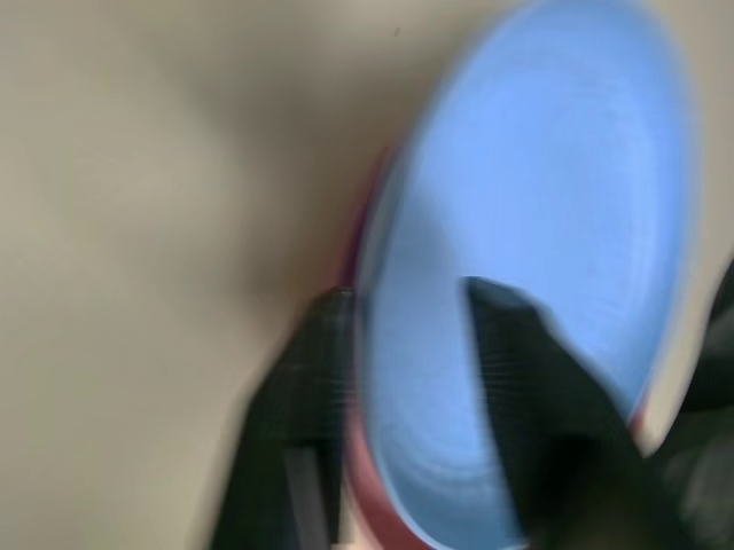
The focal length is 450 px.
(1) Is pixel 502,78 or is pixel 627,206 the farther one from the camera?
Solution: Pixel 627,206, it's more distant.
(2) What's the camera depth reading for pixel 595,147?
Solution: Pixel 595,147 sits about 17.6 centimeters away.
(3) What's the spatial distance between pixel 627,206 and pixel 212,282?
Solution: I'd say 17.4 centimeters.
(4) What's the camera depth reading for pixel 551,248?
Solution: Approximately 17.7 centimeters.
(5) Report the depth value at pixel 212,282.
Solution: I'd say 14.2 centimeters.
(6) Find the depth of pixel 319,28.
Solution: 16.0 centimeters, roughly.
(7) Looking at this photo, what's the depth of pixel 296,126?
Solution: About 15.6 centimeters.
